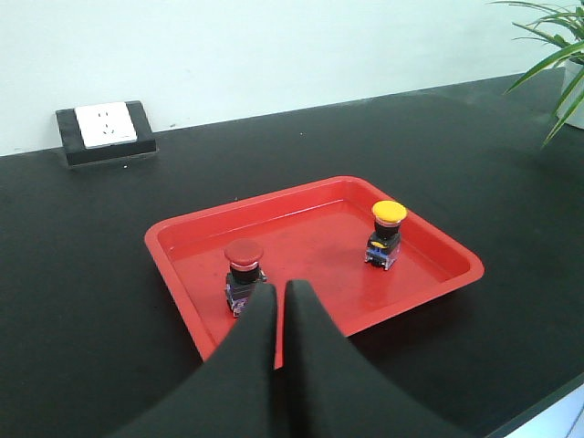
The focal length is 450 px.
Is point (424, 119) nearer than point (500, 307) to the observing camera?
No

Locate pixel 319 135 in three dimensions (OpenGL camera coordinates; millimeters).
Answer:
(75, 127, -901)

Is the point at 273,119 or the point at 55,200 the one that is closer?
the point at 55,200

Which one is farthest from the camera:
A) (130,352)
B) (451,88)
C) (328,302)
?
(451,88)

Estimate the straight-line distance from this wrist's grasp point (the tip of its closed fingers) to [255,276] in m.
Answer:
0.34

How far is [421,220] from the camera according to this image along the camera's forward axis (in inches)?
23.01

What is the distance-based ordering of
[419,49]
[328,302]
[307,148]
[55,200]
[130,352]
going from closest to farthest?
[130,352] → [328,302] → [55,200] → [307,148] → [419,49]

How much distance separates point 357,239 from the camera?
59.6 centimetres

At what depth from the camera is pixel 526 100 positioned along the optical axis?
1.12 metres

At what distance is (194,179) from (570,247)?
54.5cm

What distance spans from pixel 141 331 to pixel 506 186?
1.966 ft

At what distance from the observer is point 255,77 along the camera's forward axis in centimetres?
94.2

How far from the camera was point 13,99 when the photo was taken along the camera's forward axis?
749mm

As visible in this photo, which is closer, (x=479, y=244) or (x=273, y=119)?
(x=479, y=244)

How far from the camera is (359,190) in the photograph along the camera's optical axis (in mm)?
666

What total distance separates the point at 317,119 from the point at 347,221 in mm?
400

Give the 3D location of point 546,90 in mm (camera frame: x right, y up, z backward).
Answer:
(693, 285, -1199)

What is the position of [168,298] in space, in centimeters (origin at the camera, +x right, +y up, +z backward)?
(-12.3, -10.8, -49.0)

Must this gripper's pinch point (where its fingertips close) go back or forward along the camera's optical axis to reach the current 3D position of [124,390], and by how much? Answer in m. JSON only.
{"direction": "forward", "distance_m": 0.274}

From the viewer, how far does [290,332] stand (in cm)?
10.1

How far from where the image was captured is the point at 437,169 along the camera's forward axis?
785mm

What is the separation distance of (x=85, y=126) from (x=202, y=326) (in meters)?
0.50

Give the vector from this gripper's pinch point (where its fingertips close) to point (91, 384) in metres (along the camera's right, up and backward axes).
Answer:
(-0.167, -0.132, -0.278)

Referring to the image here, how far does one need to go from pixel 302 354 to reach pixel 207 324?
1.292 feet

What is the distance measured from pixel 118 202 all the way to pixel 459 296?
47.7 centimetres

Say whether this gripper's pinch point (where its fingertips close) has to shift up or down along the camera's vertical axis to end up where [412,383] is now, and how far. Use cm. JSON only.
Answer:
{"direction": "down", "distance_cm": 13.6}

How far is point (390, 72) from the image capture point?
1.11 metres
